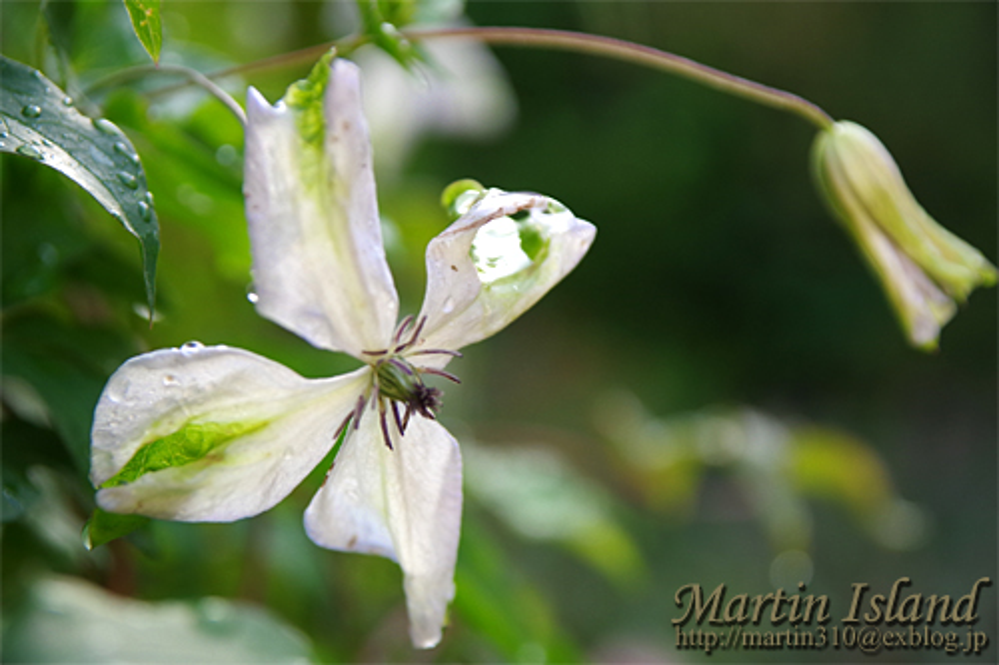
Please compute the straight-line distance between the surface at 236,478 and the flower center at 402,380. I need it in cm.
about 2.3 centimeters
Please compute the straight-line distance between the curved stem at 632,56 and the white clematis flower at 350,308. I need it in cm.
about 6.8 centimeters
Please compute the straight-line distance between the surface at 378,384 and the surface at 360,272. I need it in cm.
about 1.6 centimeters
